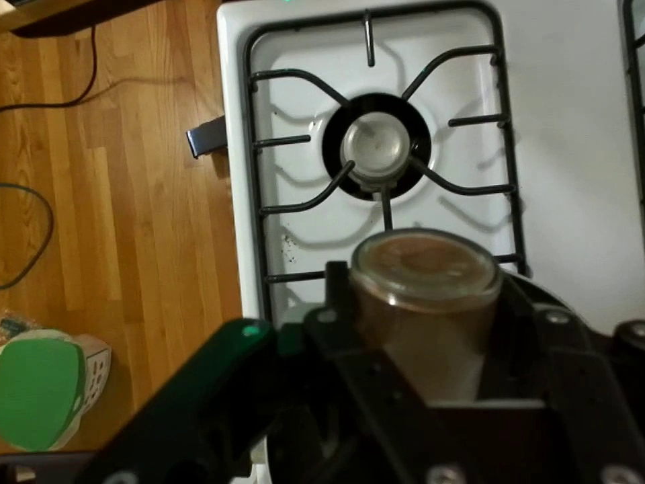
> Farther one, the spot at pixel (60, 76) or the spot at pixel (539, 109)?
the spot at pixel (60, 76)
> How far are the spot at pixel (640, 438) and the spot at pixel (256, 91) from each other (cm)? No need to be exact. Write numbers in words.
forty-four centimetres
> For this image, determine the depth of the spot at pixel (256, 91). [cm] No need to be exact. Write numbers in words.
forty-seven centimetres
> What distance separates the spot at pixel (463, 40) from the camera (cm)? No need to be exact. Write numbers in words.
forty-five centimetres
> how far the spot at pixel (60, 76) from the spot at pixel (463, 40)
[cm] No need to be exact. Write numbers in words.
one hundred forty-seven centimetres
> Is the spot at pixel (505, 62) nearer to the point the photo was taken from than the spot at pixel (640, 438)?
no
